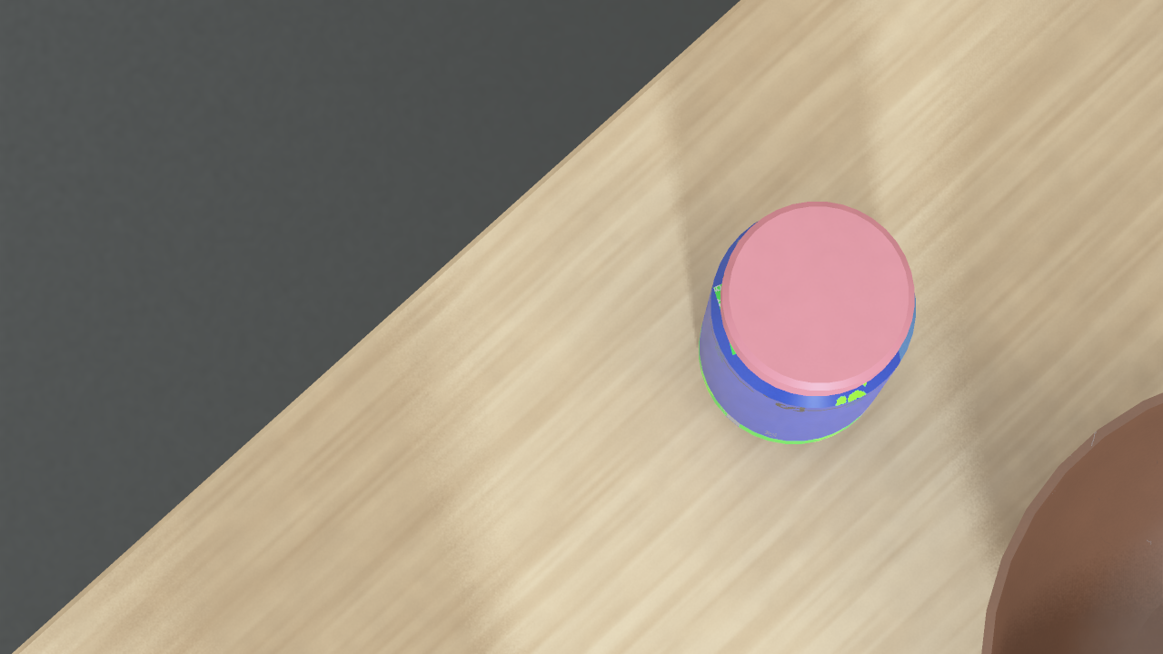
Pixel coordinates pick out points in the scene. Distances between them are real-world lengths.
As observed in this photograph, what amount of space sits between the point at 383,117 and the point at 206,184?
0.107 m

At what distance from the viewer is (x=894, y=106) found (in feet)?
3.264

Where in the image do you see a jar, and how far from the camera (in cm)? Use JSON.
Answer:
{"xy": [806, 322], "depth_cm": 87.2}

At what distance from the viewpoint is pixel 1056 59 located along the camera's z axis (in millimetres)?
998

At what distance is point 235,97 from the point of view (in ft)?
5.465

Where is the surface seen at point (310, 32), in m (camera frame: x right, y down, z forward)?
(-0.155, -0.168, 1.673)

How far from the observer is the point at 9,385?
1.636 metres

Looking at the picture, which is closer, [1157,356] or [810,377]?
[810,377]

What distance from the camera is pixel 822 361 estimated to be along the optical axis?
0.870 m

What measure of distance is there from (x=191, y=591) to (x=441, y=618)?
0.271 ft

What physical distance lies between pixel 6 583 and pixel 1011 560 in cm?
85.5

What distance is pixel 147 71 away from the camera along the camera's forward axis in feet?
5.473

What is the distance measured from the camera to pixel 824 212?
878 mm

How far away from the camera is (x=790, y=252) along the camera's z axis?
2.873ft

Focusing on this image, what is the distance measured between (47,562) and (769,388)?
82.0cm

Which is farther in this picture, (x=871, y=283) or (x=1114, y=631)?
(x=1114, y=631)

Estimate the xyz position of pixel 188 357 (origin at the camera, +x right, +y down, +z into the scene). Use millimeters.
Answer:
(-220, 17, 1640)

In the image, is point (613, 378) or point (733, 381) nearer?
point (733, 381)
